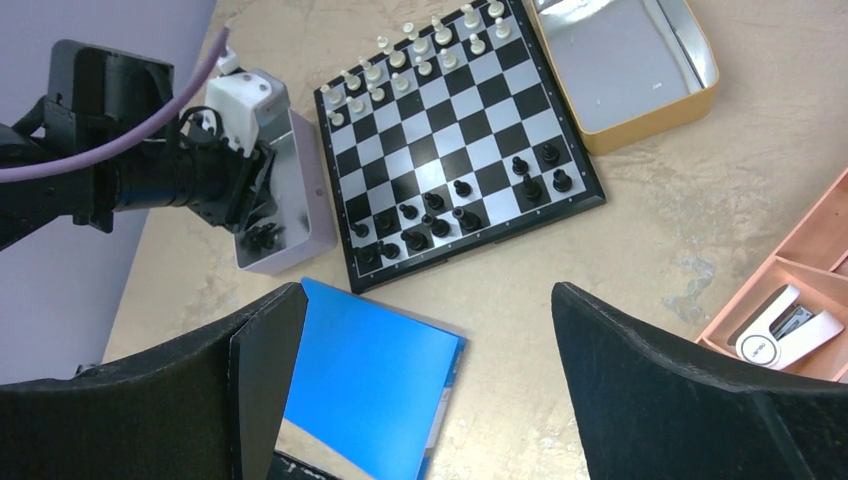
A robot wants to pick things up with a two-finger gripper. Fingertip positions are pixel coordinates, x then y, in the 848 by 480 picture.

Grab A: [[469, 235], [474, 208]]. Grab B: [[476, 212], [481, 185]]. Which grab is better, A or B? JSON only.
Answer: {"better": "A", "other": "finger_hits_object"}

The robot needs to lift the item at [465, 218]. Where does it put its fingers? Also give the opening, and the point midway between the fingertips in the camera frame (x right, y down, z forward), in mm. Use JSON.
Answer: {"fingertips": [[457, 236], [480, 207]], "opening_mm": 36, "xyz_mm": [37, -25, 437]}

